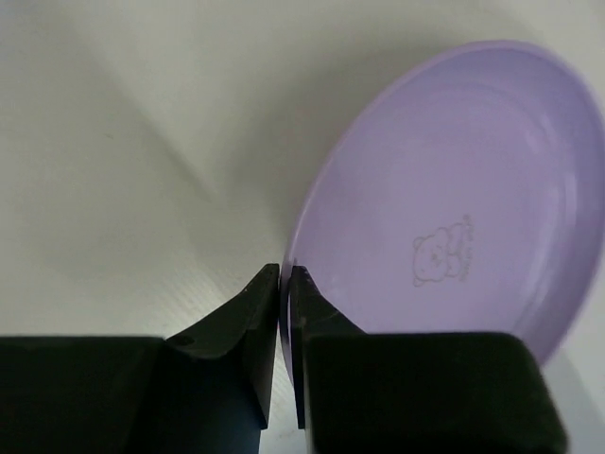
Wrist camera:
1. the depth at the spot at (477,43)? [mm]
About 140mm
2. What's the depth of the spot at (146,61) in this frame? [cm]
About 16.4cm
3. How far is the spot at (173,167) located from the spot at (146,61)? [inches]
About 1.9in
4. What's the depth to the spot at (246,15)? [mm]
About 166mm
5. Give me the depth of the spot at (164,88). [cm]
About 16.8cm
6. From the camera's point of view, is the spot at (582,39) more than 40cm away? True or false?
False
